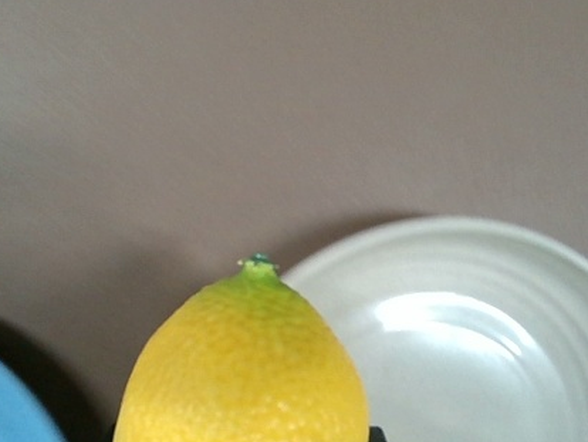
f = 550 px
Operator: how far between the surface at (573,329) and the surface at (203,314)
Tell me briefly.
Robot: About 167mm, straight-line.
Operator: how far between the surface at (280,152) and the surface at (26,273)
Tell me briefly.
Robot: About 104mm, straight-line.
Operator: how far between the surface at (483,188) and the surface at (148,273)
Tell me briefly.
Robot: About 137mm, straight-line.
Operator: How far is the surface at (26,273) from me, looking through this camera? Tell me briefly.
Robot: About 196mm.
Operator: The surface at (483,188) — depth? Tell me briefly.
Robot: Approximately 227mm.
